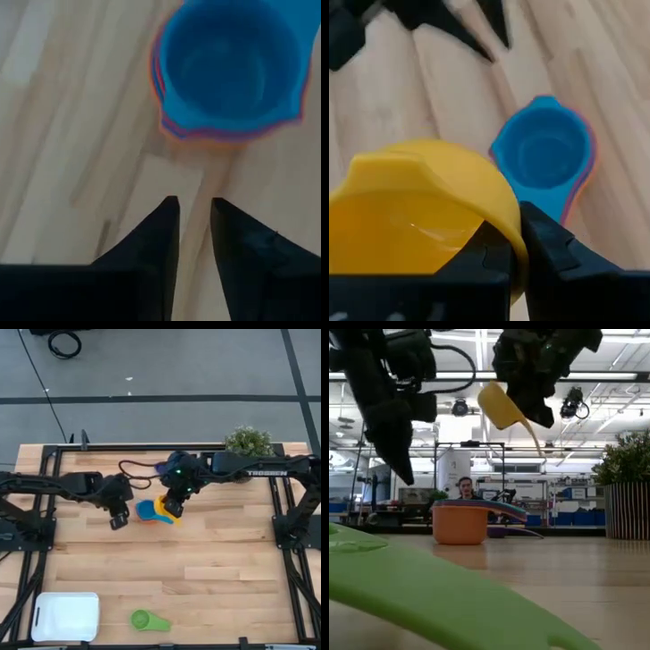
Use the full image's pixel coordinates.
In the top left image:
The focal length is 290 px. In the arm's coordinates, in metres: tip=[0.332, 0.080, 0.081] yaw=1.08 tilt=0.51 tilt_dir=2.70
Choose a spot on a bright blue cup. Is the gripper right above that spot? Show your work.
Bright blue cup: pixel (229, 66)
Going straight down, the gripper lands at: (193, 211)
Error right in the image: about 0.021 m
Error up in the image: about 0.086 m
Image right, in the arm's axes = (cos(yaw), sin(yaw)) = (cos(1.08), sin(1.08)) = (0.471, 0.882)
Image up, in the arm's axes = (-sin(yaw), cos(yaw)) = (-0.882, 0.471)
Move = error right * image right + error up * image up = 0.021 * (0.471, 0.882) + 0.086 * (-0.882, 0.471) = (-0.066, 0.059) m
New position = tip + move = (0.332, 0.080) + (-0.066, 0.059) = (0.266, 0.139) m
Length of the move = sqrt((-0.066)^2 + 0.059^2) = 0.089 m
Lined up (within 0.02 m)? 0.089 >= 0.02, so no
